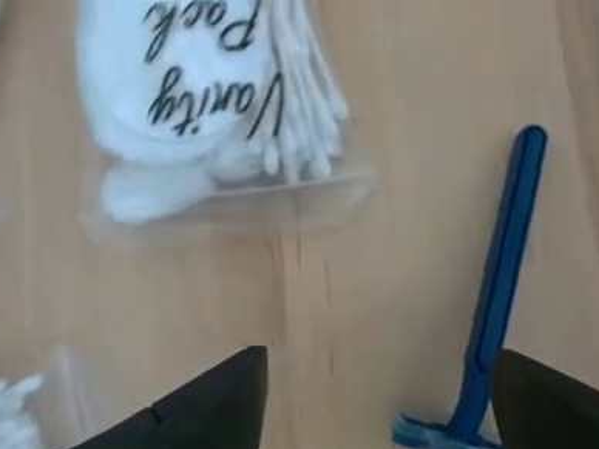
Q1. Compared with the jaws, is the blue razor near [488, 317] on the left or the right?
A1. Right

